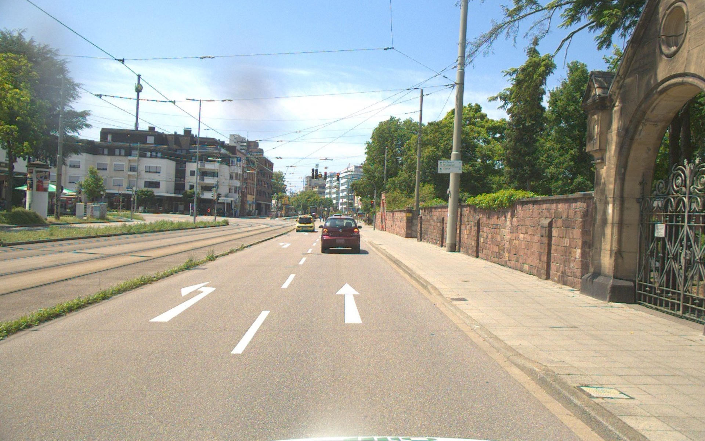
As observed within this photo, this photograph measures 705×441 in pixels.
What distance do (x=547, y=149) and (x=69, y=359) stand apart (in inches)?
2149

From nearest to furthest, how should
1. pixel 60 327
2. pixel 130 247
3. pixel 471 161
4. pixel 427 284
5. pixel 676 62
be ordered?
pixel 60 327, pixel 676 62, pixel 427 284, pixel 130 247, pixel 471 161

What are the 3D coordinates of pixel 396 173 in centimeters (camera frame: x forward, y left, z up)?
(7624, -494, 530)

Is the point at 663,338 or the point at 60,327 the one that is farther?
the point at 60,327

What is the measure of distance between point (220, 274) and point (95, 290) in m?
4.15

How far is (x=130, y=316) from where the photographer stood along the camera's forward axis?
875cm

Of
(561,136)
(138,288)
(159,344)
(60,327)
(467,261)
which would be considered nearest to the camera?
(159,344)

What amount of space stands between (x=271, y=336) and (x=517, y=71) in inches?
280

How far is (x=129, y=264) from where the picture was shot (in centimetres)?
1642

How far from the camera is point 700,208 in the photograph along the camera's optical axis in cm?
904

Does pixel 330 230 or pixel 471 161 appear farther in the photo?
pixel 471 161

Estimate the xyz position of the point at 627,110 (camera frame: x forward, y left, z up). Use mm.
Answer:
(10615, -4816, 1821)

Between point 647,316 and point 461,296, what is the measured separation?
11.0 ft

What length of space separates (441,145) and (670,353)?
5696cm

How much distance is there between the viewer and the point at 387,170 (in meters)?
77.4

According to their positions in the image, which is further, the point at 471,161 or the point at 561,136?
the point at 471,161

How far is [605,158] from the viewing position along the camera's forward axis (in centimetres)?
1135

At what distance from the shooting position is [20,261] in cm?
1576

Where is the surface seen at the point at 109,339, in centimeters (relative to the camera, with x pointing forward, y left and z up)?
(727, 305, -143)

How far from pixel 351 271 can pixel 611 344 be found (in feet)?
31.4

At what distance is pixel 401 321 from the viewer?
8.68m

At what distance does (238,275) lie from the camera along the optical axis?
48.4ft

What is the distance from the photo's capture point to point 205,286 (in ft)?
40.8
